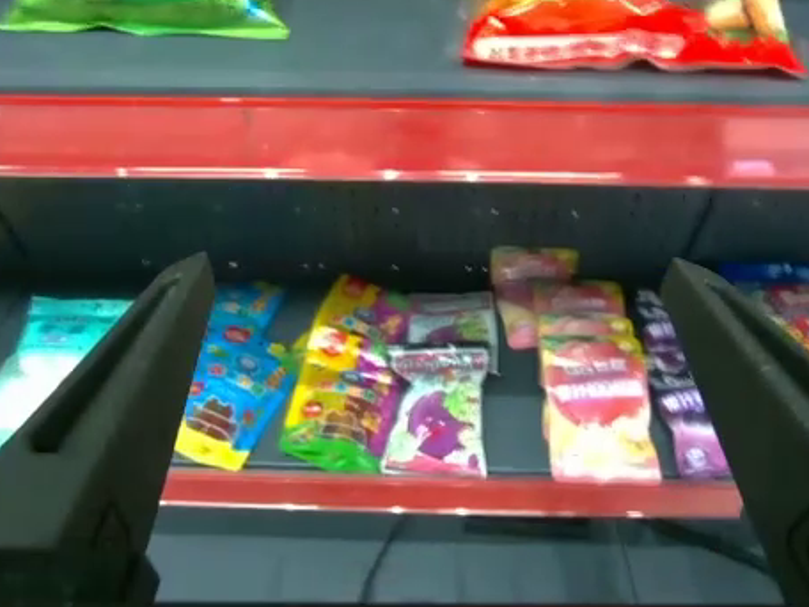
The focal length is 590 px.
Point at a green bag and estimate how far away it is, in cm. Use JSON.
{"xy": [135, 0], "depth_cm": 32.6}
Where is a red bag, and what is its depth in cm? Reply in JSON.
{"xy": [632, 16], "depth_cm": 29.7}
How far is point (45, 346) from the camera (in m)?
0.656
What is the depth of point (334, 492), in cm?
59.3
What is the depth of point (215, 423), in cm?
59.4
